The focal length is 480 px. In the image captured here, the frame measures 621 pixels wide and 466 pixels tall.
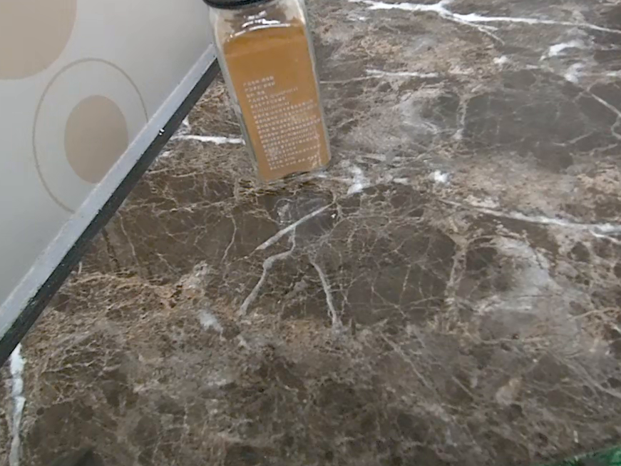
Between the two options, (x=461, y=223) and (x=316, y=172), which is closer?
(x=461, y=223)

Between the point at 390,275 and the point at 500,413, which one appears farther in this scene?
the point at 390,275

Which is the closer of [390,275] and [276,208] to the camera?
[390,275]

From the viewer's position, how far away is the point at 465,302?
202 millimetres

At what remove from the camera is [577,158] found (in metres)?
0.239

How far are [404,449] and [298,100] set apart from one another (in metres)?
0.147

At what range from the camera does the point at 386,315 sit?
205 millimetres

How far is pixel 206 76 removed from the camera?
1.362 feet

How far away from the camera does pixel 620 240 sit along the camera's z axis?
206 millimetres

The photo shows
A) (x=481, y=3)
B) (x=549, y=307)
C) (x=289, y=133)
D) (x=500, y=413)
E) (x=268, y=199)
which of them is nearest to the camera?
(x=500, y=413)

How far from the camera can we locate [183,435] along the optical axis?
0.190 metres

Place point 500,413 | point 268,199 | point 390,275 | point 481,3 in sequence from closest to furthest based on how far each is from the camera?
point 500,413, point 390,275, point 268,199, point 481,3

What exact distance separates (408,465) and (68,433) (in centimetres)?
13.5

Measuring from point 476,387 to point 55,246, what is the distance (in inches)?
10.98

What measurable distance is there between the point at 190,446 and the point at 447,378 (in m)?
0.101

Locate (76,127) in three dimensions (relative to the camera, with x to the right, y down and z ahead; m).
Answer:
(-0.158, -0.068, 0.329)

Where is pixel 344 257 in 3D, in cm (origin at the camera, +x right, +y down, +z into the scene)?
(1.6, 1.0, 22.8)

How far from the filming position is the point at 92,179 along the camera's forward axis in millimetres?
349

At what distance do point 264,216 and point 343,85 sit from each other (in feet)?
0.365

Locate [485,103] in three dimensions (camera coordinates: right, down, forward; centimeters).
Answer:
(10.3, -7.1, 27.5)

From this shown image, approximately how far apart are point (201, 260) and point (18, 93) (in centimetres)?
15.6

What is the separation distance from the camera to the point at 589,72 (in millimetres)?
277

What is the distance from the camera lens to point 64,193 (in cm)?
32.9
